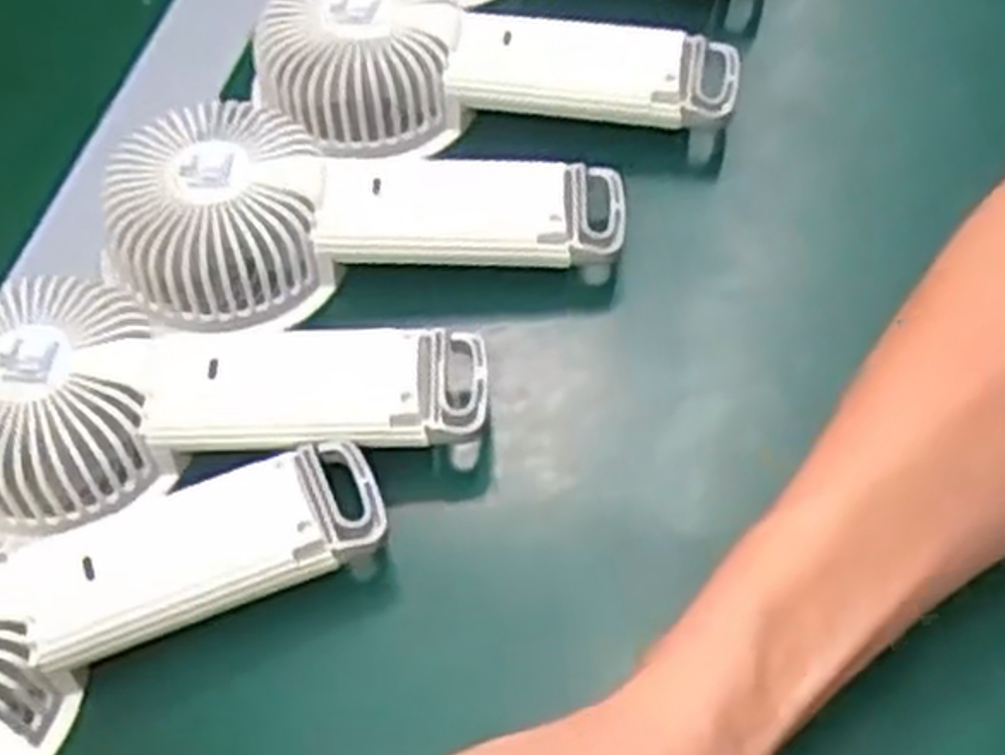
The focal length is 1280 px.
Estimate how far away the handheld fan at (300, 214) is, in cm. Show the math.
Edge pixels: (103, 214), (625, 214)
Physical size ~ 17.9 cm
Size in pixels = 625 - 103 = 522 px
Depth = focal length * physical size / size in pixels = 1280 * 17.9 / 522 = 43.9 cm
